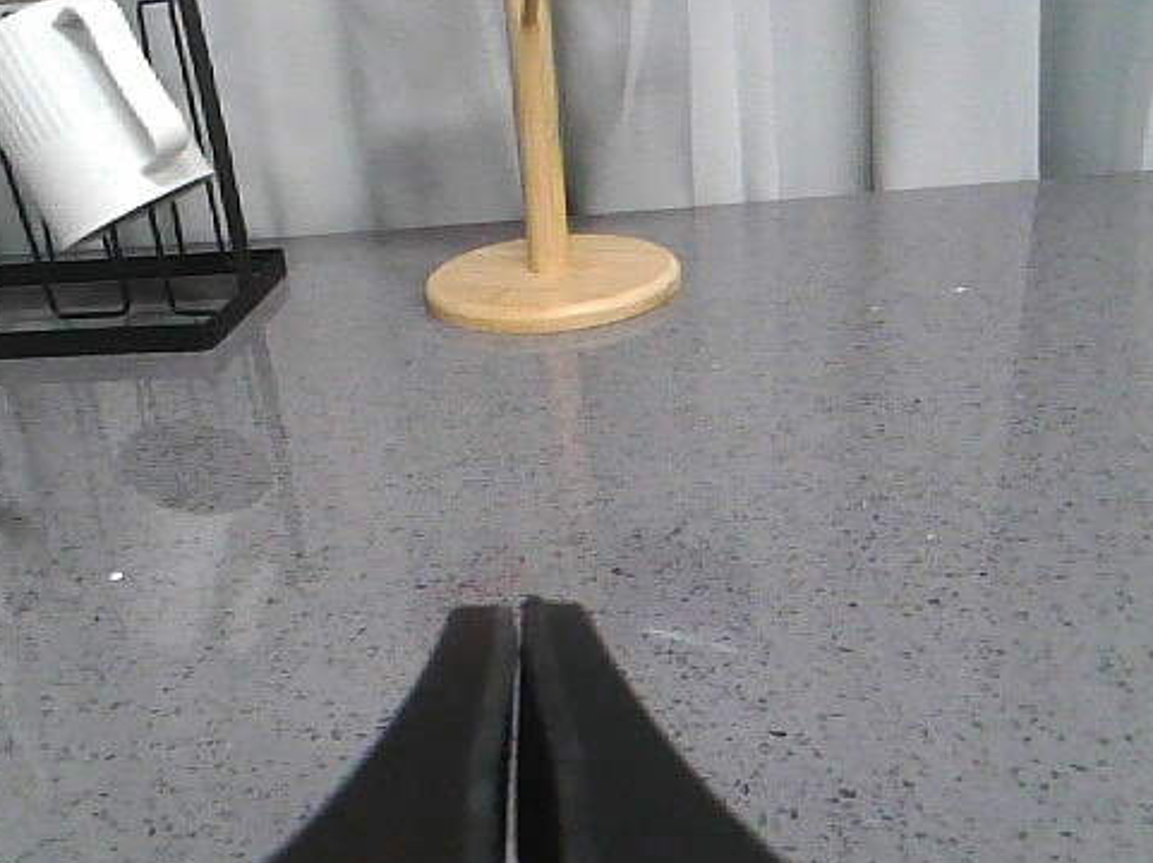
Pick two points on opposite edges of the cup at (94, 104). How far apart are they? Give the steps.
Actual size ≈ 7.6 cm
Opposite edges: (6, 152), (153, 72)
Size in pixels = √((153 − 6)² + (152 − 72)²) = 167 px
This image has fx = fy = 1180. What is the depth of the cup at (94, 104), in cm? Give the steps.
Depth = focal length × actual size / size in pixels = 1180 × 7.6 / 167 = 53.7 cm
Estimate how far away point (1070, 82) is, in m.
0.710
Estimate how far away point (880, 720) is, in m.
0.287
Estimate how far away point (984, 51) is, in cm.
69.4
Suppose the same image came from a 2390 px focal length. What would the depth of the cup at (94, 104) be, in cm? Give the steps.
Depth = focal length × actual size / size in pixels = 2390 × 7.6 / 167 = 108.8 cm
